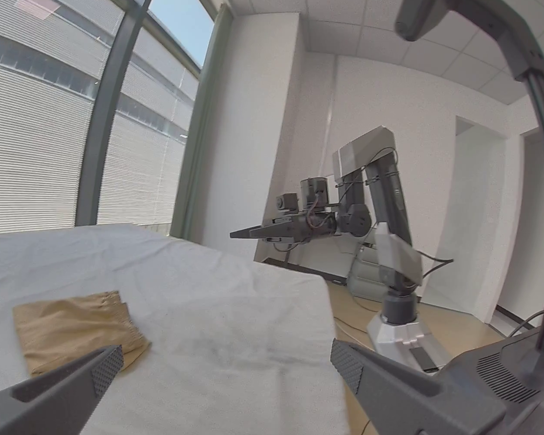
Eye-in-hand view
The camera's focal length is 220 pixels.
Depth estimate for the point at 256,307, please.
700 mm.

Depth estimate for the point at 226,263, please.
1107 mm.

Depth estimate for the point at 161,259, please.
912 mm.

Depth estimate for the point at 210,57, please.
1999 mm.

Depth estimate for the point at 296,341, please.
565 mm.

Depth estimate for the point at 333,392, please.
392 mm.

